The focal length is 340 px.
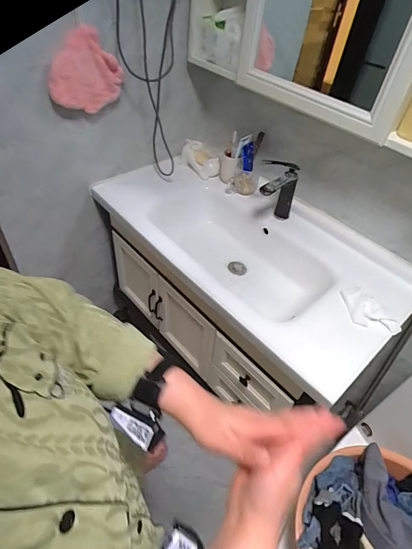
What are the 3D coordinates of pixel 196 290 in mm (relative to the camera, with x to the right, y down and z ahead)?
(-25, 41, 879)

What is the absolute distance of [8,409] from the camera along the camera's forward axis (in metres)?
0.26

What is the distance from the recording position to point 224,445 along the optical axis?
14.54 inches

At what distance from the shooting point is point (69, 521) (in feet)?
0.88

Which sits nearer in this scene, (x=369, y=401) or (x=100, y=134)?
(x=100, y=134)

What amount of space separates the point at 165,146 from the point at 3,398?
1.01 meters

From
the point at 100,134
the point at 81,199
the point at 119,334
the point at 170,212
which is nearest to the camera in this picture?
the point at 119,334

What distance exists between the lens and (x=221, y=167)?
1.18 m

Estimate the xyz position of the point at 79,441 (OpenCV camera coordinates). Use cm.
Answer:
(-11.5, 15.1, 30.7)

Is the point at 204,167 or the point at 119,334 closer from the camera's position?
the point at 119,334

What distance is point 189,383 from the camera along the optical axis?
41.9 centimetres

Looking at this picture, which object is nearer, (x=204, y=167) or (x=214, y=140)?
(x=204, y=167)

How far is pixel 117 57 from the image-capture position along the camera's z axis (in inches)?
36.76

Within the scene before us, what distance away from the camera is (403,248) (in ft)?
2.99

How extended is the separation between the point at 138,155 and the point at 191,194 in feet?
0.72

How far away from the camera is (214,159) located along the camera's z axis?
1.19m

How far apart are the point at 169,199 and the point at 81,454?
3.309 feet

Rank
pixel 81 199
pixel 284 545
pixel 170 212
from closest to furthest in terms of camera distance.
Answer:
pixel 284 545 → pixel 81 199 → pixel 170 212

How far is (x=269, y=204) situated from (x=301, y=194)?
134 mm

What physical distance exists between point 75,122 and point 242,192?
54.9 centimetres

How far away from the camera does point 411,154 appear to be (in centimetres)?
71.2

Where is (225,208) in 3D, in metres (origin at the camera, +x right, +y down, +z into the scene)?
(0.066, -0.227, 1.163)

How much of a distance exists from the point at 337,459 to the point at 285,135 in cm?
89.1
